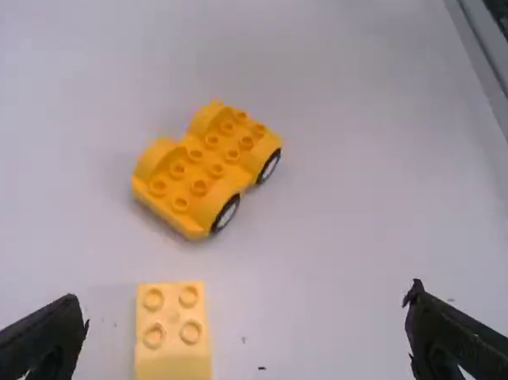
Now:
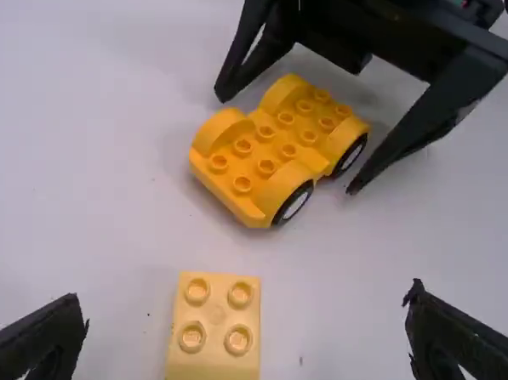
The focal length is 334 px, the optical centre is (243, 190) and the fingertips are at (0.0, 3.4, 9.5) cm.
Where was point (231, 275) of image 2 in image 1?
[179, 282]
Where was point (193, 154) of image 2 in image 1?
[135, 181]
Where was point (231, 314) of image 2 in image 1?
[183, 313]
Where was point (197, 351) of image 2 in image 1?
[160, 346]
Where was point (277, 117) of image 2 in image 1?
[205, 140]
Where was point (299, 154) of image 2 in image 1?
[225, 171]
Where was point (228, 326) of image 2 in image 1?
[182, 322]
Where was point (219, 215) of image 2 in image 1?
[163, 233]
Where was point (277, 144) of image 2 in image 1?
[207, 165]
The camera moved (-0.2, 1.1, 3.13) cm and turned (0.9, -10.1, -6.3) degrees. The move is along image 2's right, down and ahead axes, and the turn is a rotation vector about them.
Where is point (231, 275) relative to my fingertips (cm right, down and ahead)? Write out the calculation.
In image 1: (179, 282)
Lens distortion: small
With the camera's turn undone = (179, 282) rotated by (-0.9, 10.1, 6.3) degrees = (229, 281)
Disparity in y = 281 - 275 = 6 px, too small to triangulate
Estimated depth ≈ 12.9 cm
Right of the camera = (x - centre x) · depth / focal length = (231 - 243) · 12.9 / 334 = -0.5 cm
Down from the camera = (y - centre y) · depth / focal length = (275 - 190) · 12.9 / 334 = 3.3 cm
Offset = (right, down, depth) - fingertips = (-0.5, 3.3, 12.9) - (0.0, 3.4, 9.5) = (-0.5, -0.1, 3.4) cm
Is that point where the fingertips would close? no
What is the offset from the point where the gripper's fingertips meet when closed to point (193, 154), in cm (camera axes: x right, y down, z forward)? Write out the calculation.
In image 1: (135, 181)
Lens distortion: small
With the camera's turn undone = (135, 181) rotated by (-0.9, 10.1, 6.3) degrees = (198, 178)
Disparity in y = 178 - 154 = 24 px
Pixels from centre = 178 - 190 = -12 px
Depth = (focal length · move down - pixels from centre · move ahead) / disparity = (334 · 1.1 - (-12) · 3.13) / 24 = (367.4 - (-37.56)) / 24 = 404.96 / 24 = 16.9 cm
Right of the camera = (x - centre x) · depth / focal length = (193 - 243) · 16.9 / 334 = -2.5 cm
Down from the camera = (y - centre y) · depth / focal length = (154 - 190) · 16.9 / 334 = -1.8 cm
Offset = (right, down, depth) - fingertips = (-2.5, -1.8, 16.9) - (0.0, 3.4, 9.5) = (-2.5, -5.2, 7.4) cm
Is that point where the fingertips would close? no
